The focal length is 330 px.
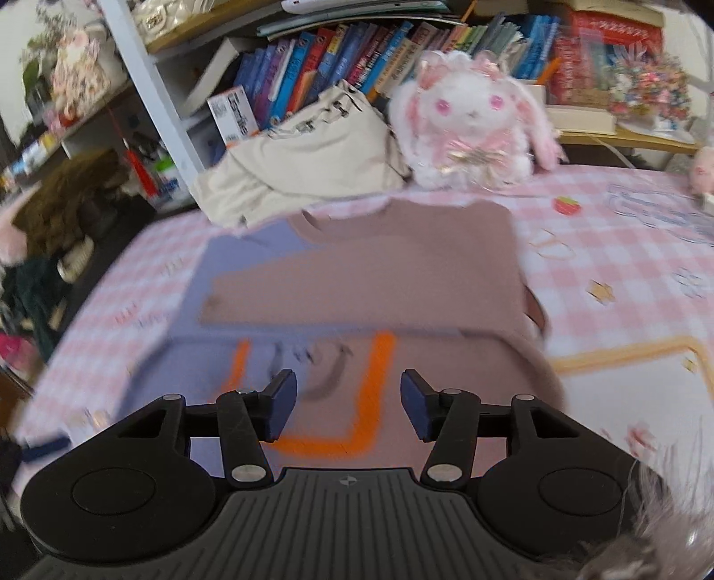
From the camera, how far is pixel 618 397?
167mm

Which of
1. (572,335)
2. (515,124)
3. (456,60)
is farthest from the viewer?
(515,124)

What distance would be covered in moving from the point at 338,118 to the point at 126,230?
47.2cm

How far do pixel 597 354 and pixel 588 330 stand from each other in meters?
0.023

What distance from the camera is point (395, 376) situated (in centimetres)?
22.8

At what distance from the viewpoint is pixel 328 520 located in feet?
0.147

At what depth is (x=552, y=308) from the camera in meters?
0.234

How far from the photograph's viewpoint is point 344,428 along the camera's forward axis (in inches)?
8.29

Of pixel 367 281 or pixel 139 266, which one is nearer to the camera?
pixel 367 281

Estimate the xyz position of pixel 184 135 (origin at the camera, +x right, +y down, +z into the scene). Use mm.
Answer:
(-270, -274, 468)

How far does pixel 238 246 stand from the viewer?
0.382 m

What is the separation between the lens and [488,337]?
22.7 centimetres

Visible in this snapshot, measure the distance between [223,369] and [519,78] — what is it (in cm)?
54.8

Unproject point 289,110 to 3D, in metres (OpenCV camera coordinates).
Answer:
(-0.092, -0.310, 0.485)

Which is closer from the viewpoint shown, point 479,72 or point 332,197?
point 479,72

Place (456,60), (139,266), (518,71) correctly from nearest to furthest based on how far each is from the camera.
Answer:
(456,60) → (518,71) → (139,266)

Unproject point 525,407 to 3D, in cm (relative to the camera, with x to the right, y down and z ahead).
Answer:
(4.9, 3.0, 7.8)

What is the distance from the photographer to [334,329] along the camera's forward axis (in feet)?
0.890

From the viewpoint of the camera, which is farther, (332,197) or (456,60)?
(332,197)

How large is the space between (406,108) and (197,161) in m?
0.366

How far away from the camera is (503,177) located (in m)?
0.353

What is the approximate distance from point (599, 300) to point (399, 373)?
186 mm

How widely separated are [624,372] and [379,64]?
1.592ft
